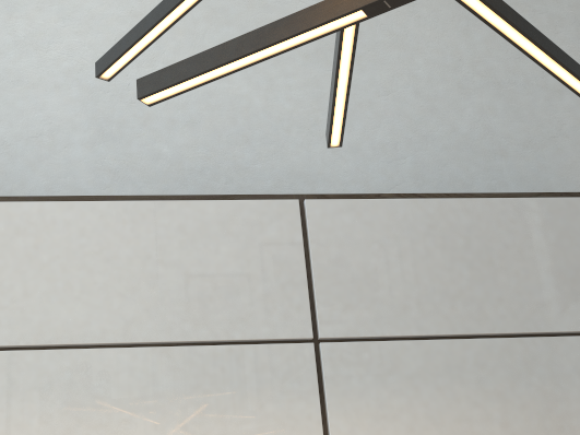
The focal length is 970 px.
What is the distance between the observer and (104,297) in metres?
2.37

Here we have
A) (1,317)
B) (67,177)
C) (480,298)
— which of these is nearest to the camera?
(1,317)

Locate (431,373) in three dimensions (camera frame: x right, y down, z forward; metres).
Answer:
(0.35, 0.39, 2.46)

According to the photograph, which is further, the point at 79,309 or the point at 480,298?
the point at 480,298

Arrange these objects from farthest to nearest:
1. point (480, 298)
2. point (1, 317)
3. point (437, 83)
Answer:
1. point (437, 83)
2. point (480, 298)
3. point (1, 317)

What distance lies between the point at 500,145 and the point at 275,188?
2.49 ft

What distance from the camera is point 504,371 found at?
2.50 metres

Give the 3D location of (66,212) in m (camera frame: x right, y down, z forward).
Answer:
(-0.57, -0.01, 2.44)

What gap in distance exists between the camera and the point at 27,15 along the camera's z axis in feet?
10.0

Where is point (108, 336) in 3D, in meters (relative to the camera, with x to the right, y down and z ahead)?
(-0.44, 0.29, 2.33)

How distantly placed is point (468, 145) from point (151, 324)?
1.30m

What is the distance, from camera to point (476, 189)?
3.10 meters

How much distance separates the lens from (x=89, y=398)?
2265mm

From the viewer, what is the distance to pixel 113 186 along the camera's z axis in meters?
2.87

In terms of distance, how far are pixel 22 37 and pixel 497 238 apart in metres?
1.58

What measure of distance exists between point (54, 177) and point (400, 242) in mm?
1042

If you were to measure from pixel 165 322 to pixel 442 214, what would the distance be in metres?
0.81

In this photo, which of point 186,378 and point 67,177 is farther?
point 67,177

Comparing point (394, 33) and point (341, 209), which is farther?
point (394, 33)

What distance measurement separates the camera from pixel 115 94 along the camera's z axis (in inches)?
118

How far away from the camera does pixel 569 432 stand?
2.46 m

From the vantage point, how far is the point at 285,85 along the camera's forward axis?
3.12m

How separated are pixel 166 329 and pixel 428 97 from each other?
1.31m
